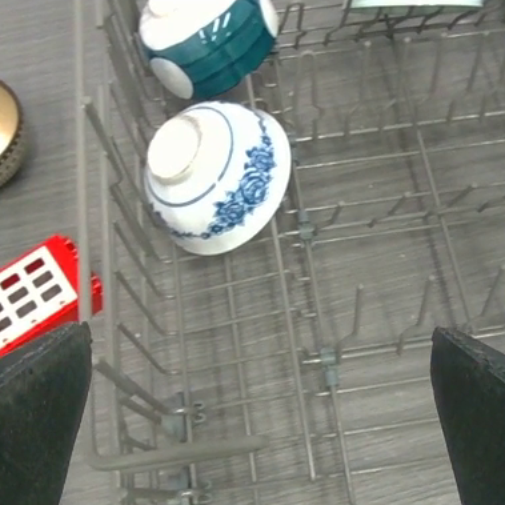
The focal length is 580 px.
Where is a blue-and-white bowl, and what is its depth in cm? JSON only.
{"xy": [215, 177], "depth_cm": 38.2}
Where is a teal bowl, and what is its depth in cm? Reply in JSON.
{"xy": [208, 25], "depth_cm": 42.6}
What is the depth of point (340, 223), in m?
0.490
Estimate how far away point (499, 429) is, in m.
0.106
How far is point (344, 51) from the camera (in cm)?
55.0
